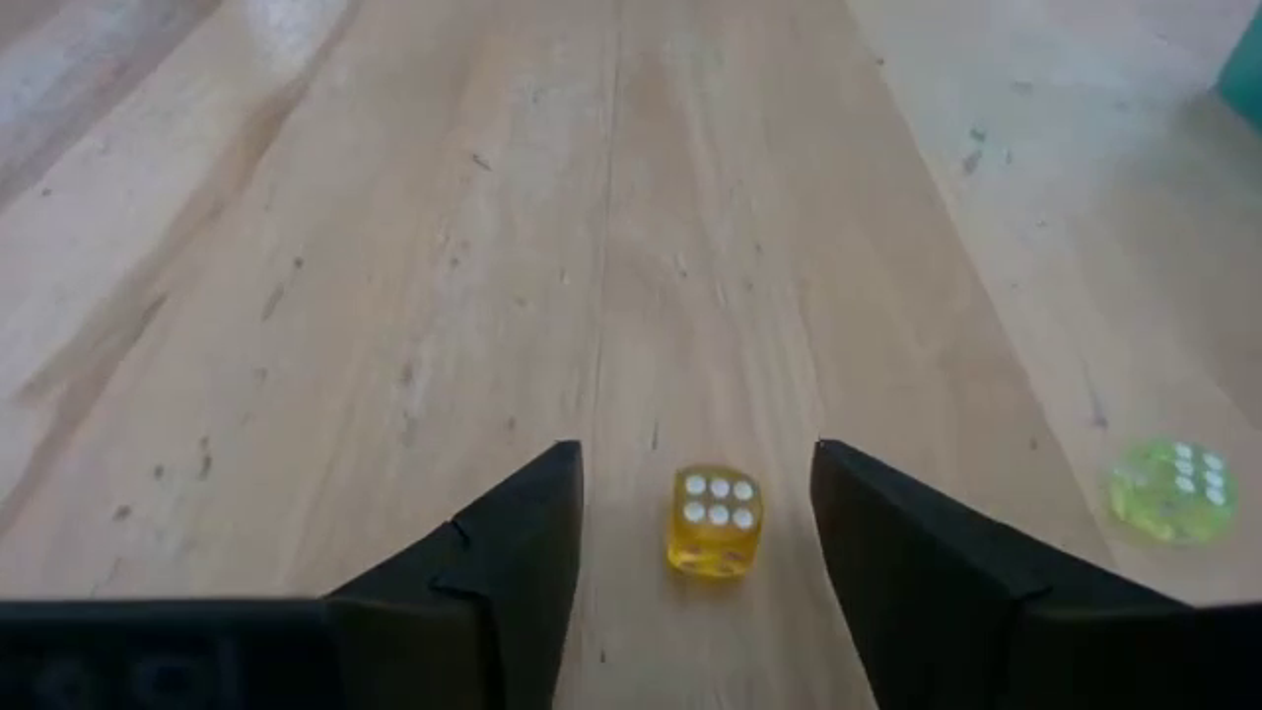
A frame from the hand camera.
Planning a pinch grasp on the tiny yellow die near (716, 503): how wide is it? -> Approx. 1.5 cm.
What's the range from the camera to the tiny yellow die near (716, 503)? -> Approx. 10.5 cm.
